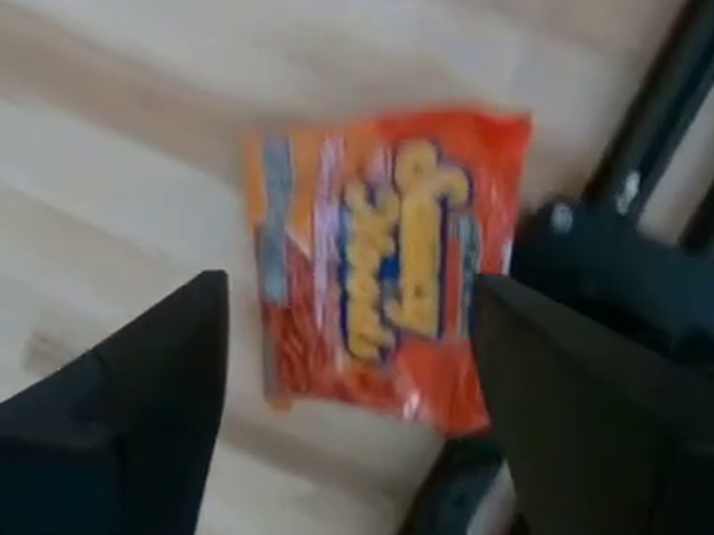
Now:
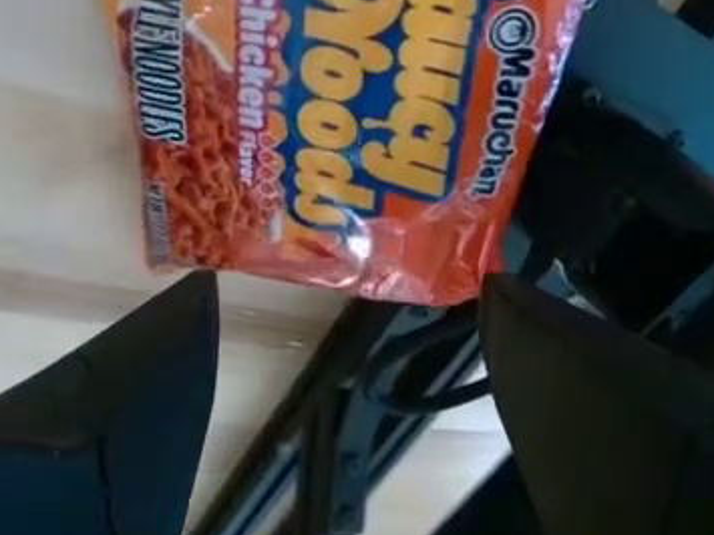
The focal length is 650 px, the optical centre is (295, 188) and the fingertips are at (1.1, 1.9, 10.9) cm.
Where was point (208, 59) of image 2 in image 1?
[297, 249]
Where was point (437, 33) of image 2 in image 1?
[420, 229]
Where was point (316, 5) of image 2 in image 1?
[353, 215]
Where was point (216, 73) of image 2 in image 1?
[302, 257]
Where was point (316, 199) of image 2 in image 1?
[360, 338]
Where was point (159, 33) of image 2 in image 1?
[274, 235]
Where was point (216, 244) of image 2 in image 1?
[303, 376]
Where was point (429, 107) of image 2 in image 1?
[421, 274]
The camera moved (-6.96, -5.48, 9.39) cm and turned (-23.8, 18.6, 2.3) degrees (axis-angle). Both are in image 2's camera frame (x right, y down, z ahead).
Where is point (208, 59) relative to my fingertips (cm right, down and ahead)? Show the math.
In image 1: (297, 249)
Lens distortion: small
With the camera's turn undone = (297, 249) rotated by (23.8, -18.6, -2.3) degrees = (66, -31)
Shift in x = 66 - 208 = -142 px
Pixels from centre = 66 - 295 = -229 px
Depth = (focal length * move right - pixels from centre * move ahead) / shift = (650 * (-6.96) - (-229) * 9.39) / (-142) = (-4524 - (-2150.31)) / (-142) = -2373.69 / (-142) = 16.7 cm
Right of the camera = (x - centre x) * depth / focal length = (208 - 295) * 16.7 / 650 = -2.2 cm
Down from the camera = (y - centre y) * depth / focal length = (59 - 188) * 16.7 / 650 = -3.3 cm
From the fingertips = (right, down, depth) - fingertips = (-2.2, -3.3, 16.7) - (1.1, 1.9, 10.9) = (-3.3, -5.2, 5.8) cm
Between the fingers? no
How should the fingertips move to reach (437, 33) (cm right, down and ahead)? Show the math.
In image 1: (420, 229)
Lens distortion: small
With the camera's turn undone = (420, 229) rotated by (23.8, -18.6, -2.3) degrees = (201, -54)
Shift in x = 201 - 437 = -236 px
Pixels from centre = 201 - 295 = -94 px
Depth = (focal length * move right - pixels from centre * move ahead) / shift = (650 * (-6.96) - (-94) * 9.39) / (-236) = (-4524 - (-882.66)) / (-236) = -3641.34 / (-236) = 15.4 cm
Right of the camera = (x - centre x) * depth / focal length = (437 - 295) * 15.4 / 650 = 3.4 cm
Down from the camera = (y - centre y) * depth / focal length = (33 - 188) * 15.4 / 650 = -3.7 cm
From the fingertips = (right, down, depth) - fingertips = (3.4, -3.7, 15.4) - (1.1, 1.9, 10.9) = (2.3, -5.6, 4.5) cm
Between the fingers? no
